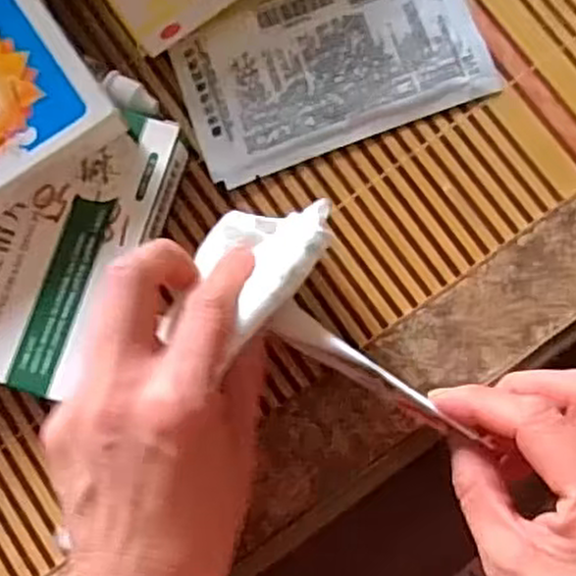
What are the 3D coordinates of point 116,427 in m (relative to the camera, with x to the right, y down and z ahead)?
(-0.058, 0.047, 0.260)

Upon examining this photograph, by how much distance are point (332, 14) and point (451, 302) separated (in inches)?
5.75

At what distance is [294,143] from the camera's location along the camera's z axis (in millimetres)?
349

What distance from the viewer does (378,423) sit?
33.0cm

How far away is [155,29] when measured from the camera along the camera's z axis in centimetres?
34.8

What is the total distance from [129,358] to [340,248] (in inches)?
4.59

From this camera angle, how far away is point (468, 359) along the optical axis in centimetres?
32.6

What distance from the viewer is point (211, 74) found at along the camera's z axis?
1.178 feet

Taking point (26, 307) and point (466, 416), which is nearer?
point (466, 416)

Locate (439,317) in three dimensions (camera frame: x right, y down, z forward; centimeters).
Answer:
(6.7, 1.3, 33.1)

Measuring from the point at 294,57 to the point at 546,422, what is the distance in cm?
20.2

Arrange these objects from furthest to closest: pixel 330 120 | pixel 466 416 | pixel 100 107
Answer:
pixel 330 120
pixel 100 107
pixel 466 416

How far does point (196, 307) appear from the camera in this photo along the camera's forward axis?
0.932ft

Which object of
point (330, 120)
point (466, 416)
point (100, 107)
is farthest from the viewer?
point (330, 120)

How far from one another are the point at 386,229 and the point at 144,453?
0.150 metres

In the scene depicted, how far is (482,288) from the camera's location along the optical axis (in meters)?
0.330

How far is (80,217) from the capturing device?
0.336 metres

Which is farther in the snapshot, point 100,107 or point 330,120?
point 330,120

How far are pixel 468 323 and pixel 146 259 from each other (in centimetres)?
14.1

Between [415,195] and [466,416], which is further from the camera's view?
[415,195]

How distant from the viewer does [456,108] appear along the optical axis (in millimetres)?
345

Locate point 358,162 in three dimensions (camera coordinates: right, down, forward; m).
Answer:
(0.033, -0.058, 0.347)

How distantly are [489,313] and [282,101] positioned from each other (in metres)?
0.135
